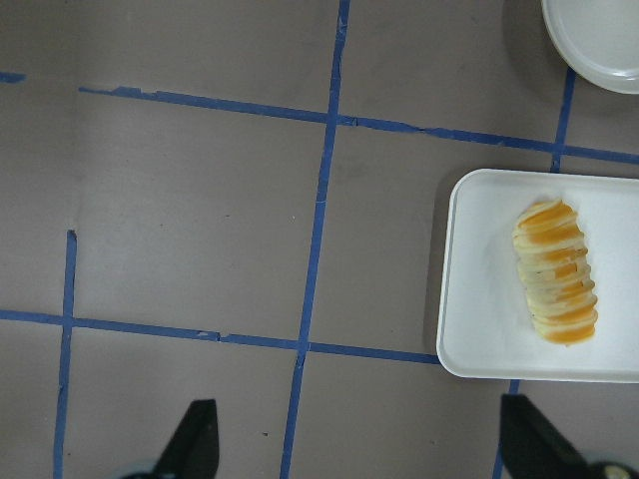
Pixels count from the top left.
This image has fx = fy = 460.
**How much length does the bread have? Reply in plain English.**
Approximately 0.145 metres.

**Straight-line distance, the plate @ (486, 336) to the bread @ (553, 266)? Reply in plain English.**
Roughly 0.102 metres in a straight line.

